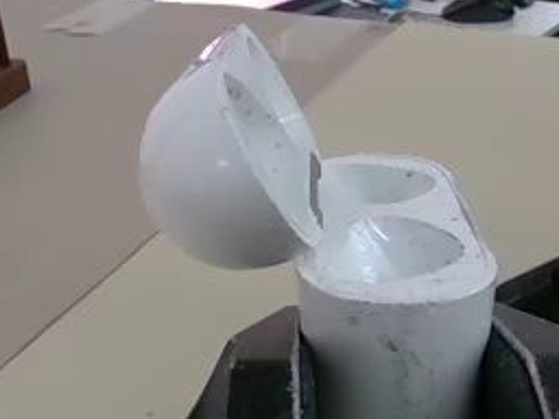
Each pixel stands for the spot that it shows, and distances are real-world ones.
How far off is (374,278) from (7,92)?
0.508m

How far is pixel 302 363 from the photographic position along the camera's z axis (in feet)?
0.272

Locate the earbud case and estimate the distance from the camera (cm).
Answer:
[378, 334], 8.0 cm

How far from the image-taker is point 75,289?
35.7cm

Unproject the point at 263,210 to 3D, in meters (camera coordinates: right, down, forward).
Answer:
(-0.001, 0.000, 0.080)

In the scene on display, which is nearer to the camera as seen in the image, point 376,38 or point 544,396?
point 544,396

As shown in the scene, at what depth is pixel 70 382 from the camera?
0.302 meters

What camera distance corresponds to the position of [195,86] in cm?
8.5

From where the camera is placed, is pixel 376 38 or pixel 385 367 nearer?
pixel 385 367

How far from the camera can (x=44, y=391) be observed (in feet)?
0.981

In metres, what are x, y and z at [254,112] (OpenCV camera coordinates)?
(-0.002, -0.010, 0.089)

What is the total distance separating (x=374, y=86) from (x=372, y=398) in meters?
0.488

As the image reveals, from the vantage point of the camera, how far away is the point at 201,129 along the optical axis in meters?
0.081

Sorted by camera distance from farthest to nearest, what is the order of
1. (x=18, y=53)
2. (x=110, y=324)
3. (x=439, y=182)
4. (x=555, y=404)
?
(x=18, y=53), (x=110, y=324), (x=439, y=182), (x=555, y=404)

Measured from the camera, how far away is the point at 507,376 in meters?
0.080

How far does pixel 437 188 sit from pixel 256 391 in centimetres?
3.3

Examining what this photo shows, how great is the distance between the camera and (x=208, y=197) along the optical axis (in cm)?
8.0
